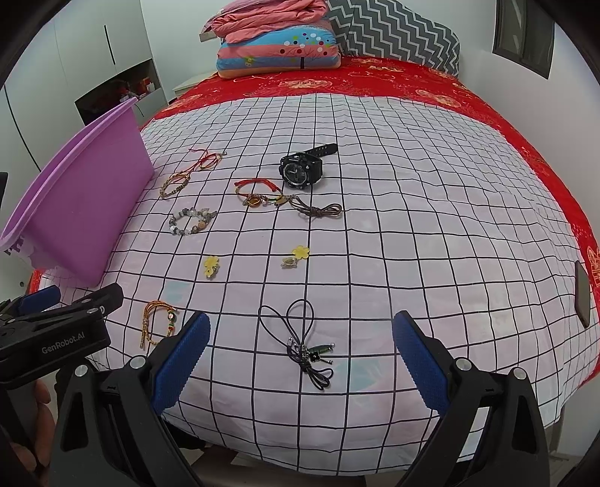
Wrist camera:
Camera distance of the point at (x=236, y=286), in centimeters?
26.2 centimeters
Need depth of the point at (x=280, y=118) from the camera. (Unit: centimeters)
51.9 centimeters
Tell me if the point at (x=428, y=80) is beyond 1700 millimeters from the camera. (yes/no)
no
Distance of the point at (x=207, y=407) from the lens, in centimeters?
19.6 centimeters
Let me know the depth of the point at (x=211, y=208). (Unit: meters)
0.343 meters
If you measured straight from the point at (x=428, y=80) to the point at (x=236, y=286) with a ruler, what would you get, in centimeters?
148.1 centimeters
